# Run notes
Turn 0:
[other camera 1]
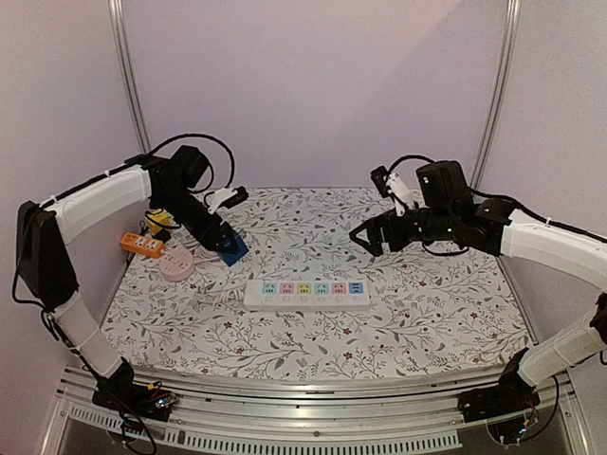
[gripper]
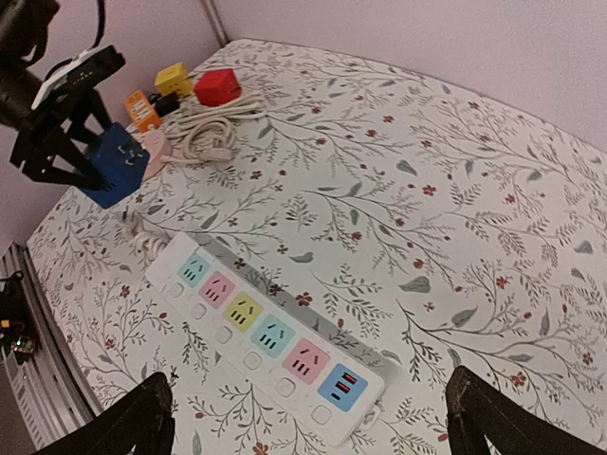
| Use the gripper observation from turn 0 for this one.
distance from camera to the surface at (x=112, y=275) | 16.4 inches |
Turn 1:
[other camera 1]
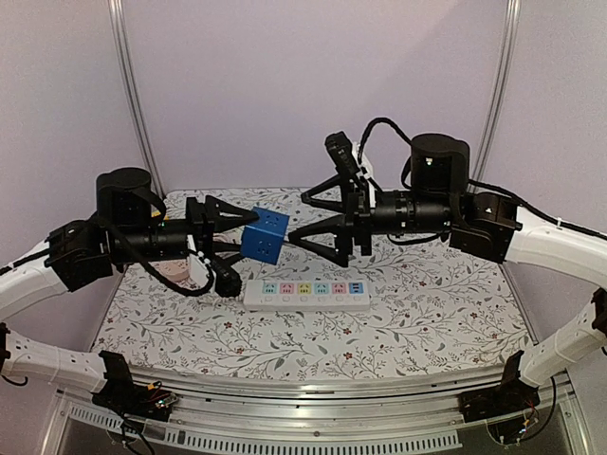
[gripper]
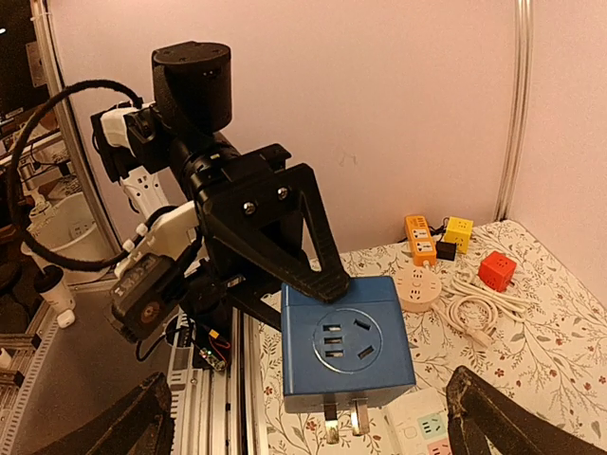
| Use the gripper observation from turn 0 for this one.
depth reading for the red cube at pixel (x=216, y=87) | 19.7 inches |
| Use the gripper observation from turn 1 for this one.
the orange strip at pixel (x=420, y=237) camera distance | 27.8 inches |
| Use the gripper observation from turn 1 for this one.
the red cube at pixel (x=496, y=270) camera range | 21.4 inches |
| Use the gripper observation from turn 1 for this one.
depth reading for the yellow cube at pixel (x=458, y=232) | 26.1 inches |
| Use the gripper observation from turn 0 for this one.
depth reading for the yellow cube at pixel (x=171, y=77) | 22.4 inches |
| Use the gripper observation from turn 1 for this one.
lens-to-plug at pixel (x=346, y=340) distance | 5.3 inches |
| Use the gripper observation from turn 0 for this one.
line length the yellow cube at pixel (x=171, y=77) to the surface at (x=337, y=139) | 14.9 inches |
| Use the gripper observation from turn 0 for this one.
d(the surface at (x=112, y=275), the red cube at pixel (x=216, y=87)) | 13.6 inches |
